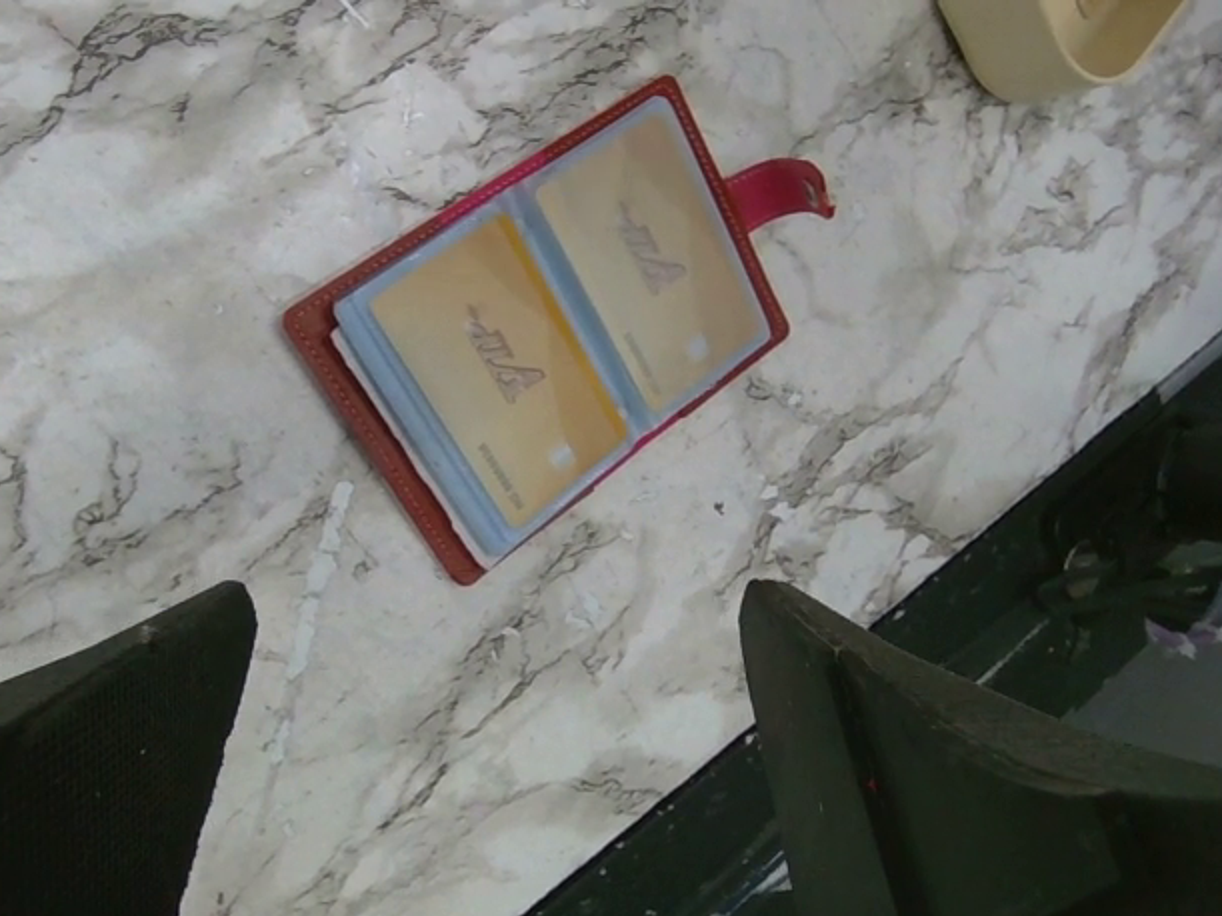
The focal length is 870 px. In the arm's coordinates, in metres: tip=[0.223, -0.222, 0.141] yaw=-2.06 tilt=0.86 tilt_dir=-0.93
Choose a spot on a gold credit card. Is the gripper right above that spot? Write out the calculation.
Gold credit card: pixel (627, 211)
Spot straight below the gripper: (318, 506)
Offset right in the picture ≈ 0.100 m
Offset up in the picture ≈ 0.094 m
Picture right, in the arm's axes = (cos(yaw), sin(yaw)) = (cos(-2.06), sin(-2.06)) = (-0.470, -0.883)
Picture up, in the arm's axes = (-sin(yaw), cos(yaw)) = (0.883, -0.470)
Move = offset right · picture right + offset up · picture up = 0.100 · (-0.470, -0.883) + 0.094 · (0.883, -0.470) = (0.036, -0.132) m
Goal = tip + move = (0.223, -0.222) + (0.036, -0.132) = (0.259, -0.354) m
Distance to move = √(0.036² + (-0.132)²) = 0.137 m
Lined up (within 0.02 m)? 0.137 ≥ 0.02, so no
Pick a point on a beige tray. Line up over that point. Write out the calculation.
Beige tray: pixel (1045, 49)
Spot straight below the gripper: (318, 506)
Offset right in the picture ≈ 0.270 m
Offset up in the picture ≈ 0.164 m
Picture right, in the arm's axes = (cos(yaw), sin(yaw)) = (cos(-2.06), sin(-2.06)) = (-0.470, -0.883)
Picture up, in the arm's axes = (-sin(yaw), cos(yaw)) = (0.883, -0.470)
Move = offset right · picture right + offset up · picture up = 0.270 · (-0.470, -0.883) + 0.164 · (0.883, -0.470) = (0.018, -0.315) m
Goal = tip + move = (0.223, -0.222) + (0.018, -0.315) = (0.241, -0.537) m
Distance to move = √(0.018² + (-0.315)²) = 0.316 m
Lined up already (within 0.02 m)? 0.316 ≥ 0.02, so no
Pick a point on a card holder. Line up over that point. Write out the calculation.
Card holder: pixel (545, 325)
Spot straight below the gripper: (318, 506)
Offset right in the picture ≈ 0.071 m
Offset up in the picture ≈ 0.056 m
Picture right, in the arm's axes = (cos(yaw), sin(yaw)) = (cos(-2.06), sin(-2.06)) = (-0.470, -0.883)
Picture up, in the arm's axes = (-sin(yaw), cos(yaw)) = (0.883, -0.470)
Move = offset right · picture right + offset up · picture up = 0.071 · (-0.470, -0.883) + 0.056 · (0.883, -0.470) = (0.016, -0.089) m
Goal = tip + move = (0.223, -0.222) + (0.016, -0.089) = (0.239, -0.311) m
Distance to move = √(0.016² + (-0.089)²) = 0.090 m
Lined up already (within 0.02 m)? 0.090 ≥ 0.02, so no
